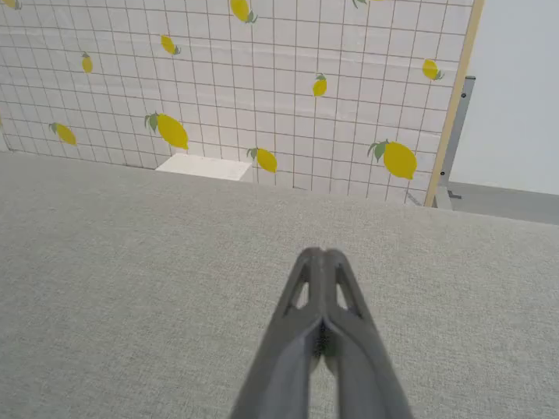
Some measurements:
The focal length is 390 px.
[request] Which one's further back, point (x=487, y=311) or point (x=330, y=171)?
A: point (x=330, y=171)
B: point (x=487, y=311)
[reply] A
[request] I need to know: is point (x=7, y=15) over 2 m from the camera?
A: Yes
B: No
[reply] B
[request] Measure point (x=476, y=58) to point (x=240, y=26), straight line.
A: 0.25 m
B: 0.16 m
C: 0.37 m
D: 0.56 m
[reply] D
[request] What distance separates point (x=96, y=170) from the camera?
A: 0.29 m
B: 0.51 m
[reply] B
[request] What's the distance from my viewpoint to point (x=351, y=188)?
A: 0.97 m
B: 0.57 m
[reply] A
